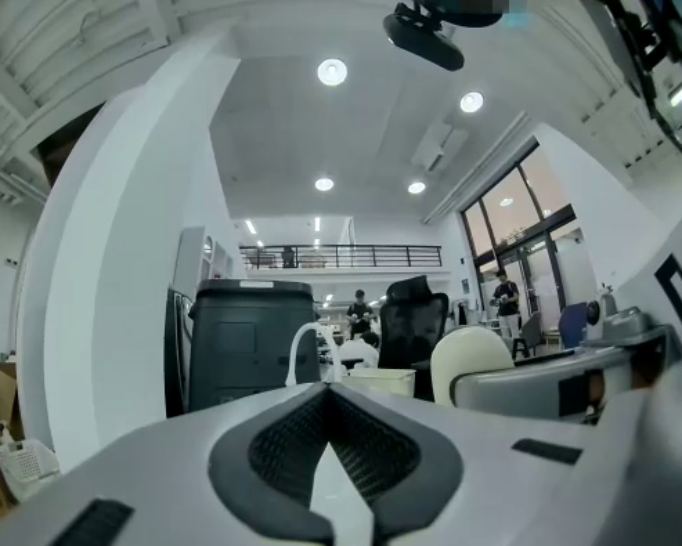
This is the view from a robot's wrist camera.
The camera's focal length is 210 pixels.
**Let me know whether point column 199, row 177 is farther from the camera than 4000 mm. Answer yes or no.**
no

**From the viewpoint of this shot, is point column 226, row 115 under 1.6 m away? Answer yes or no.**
no

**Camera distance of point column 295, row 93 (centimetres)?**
343.5 cm

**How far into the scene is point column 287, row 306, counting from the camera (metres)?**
0.830 m

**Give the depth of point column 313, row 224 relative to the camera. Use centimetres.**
656.2 cm

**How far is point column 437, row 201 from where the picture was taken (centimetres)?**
633.6 cm

